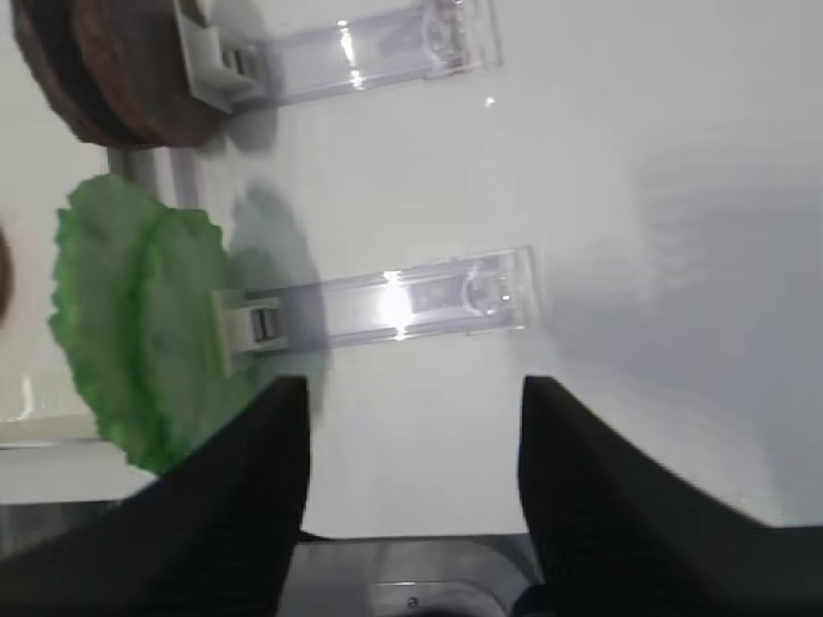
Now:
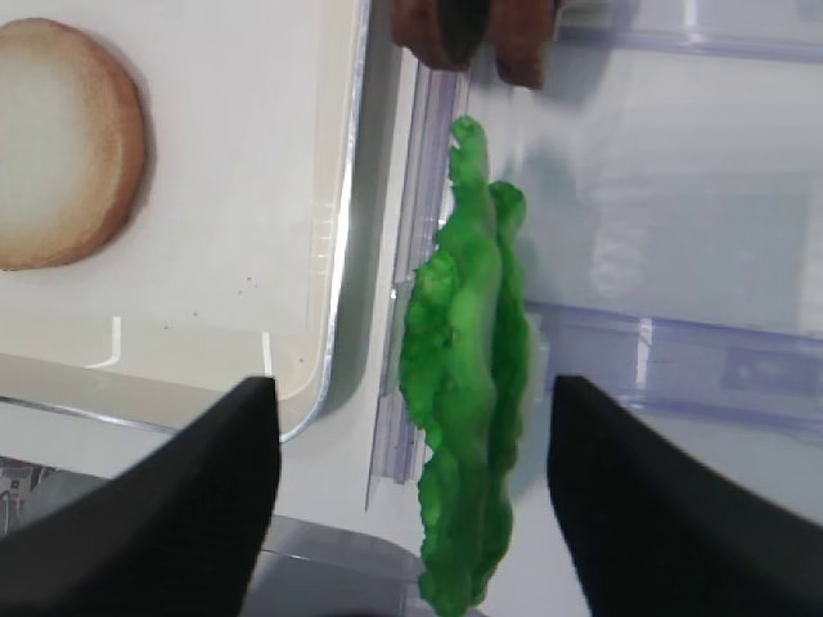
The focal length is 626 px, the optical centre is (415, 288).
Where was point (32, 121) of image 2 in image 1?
out of view
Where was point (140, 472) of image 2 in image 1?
on the gripper
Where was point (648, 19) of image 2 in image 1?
[294, 83]
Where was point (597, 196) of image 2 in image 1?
[296, 205]
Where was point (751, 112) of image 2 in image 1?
[373, 124]
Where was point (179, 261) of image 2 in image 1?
[39, 329]
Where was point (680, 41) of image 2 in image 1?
[317, 91]
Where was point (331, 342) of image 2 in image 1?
hidden
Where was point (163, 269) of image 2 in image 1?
[30, 337]
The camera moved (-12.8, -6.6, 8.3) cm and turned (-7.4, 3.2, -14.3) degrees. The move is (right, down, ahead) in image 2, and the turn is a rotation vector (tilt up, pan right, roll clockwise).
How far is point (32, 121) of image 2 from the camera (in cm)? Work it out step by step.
Same point in image 1: out of view, so can't triangulate
Depth: about 24.2 cm
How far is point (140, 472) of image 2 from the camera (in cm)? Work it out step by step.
Same point in image 1: it moves with the camera, so can't triangulate
Depth: about 8.4 cm
